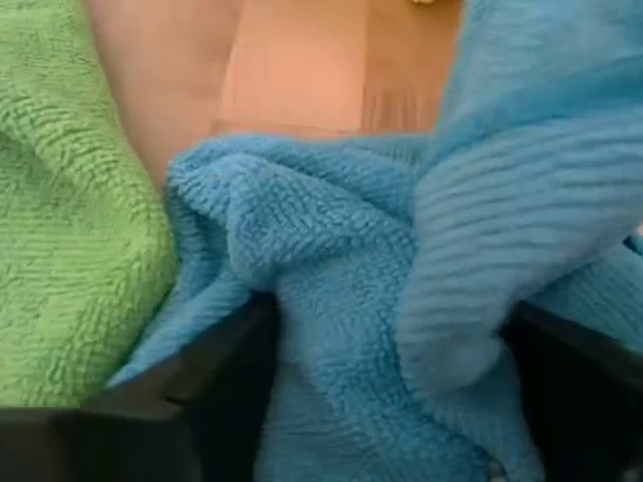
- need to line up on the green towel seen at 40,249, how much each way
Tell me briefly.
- Jog 8.0cm left and 2.0cm up.
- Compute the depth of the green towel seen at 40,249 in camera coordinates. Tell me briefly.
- The camera is 10.1cm from the green towel seen at 40,249.
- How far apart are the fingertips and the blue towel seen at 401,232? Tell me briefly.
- Roughly 2.8cm.
